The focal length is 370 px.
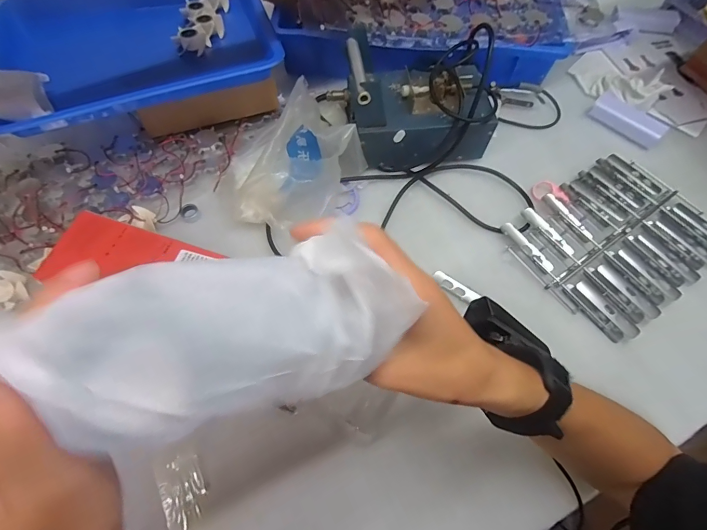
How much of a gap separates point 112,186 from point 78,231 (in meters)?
0.126

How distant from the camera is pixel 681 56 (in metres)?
0.653

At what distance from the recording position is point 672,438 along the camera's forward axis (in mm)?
369

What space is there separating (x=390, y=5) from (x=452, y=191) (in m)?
0.264

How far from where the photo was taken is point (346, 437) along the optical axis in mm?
348

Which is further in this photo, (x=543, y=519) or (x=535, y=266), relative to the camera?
(x=535, y=266)

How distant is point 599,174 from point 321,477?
515mm

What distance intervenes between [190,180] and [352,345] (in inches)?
16.59

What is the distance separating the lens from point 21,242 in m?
0.434

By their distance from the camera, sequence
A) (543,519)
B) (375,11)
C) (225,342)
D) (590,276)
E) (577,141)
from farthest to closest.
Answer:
(577,141), (375,11), (590,276), (543,519), (225,342)

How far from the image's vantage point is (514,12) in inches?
21.41

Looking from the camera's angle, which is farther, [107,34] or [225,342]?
[107,34]

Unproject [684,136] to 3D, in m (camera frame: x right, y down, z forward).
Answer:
(0.487, -0.188, 0.570)

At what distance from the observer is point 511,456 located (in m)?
0.350

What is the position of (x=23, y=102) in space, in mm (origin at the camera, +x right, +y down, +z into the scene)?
(-364, -179, 405)

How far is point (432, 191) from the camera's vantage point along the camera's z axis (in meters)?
0.500

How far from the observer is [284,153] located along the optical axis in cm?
45.8

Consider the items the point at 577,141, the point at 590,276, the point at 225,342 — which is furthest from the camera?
the point at 577,141

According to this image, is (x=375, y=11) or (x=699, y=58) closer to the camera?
(x=375, y=11)

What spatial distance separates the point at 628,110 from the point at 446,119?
29.5 cm

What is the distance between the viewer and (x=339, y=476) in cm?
34.1

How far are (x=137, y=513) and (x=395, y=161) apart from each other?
1.613 ft

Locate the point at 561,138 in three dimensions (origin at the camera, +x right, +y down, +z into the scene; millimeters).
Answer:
(303, -185, 560)
